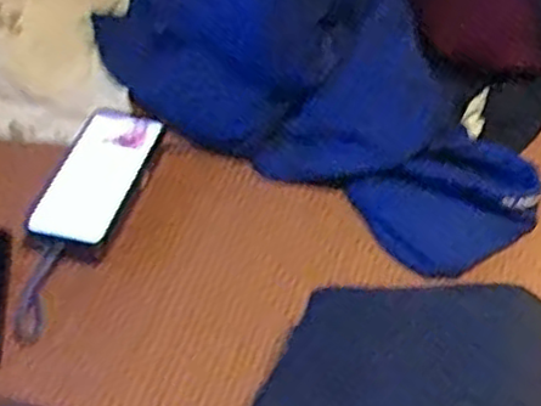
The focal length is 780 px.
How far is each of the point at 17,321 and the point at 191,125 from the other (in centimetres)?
25.9

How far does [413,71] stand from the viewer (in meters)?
0.862

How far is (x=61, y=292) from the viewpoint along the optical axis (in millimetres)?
809

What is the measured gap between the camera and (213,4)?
90.7 cm

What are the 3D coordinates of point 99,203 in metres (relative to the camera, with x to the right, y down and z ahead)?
(-0.169, 0.002, 0.876)

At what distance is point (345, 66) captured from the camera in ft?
2.773

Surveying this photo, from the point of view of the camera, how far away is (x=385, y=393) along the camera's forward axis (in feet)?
1.893

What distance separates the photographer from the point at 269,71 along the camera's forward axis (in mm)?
864

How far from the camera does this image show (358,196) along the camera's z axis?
31.43 inches

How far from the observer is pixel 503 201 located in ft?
2.446

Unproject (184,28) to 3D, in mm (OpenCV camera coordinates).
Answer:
(-86, -192, 915)

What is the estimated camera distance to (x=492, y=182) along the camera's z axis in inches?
29.32

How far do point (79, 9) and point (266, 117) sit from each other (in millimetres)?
315

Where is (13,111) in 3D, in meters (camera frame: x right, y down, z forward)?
(-0.265, -0.098, 0.938)
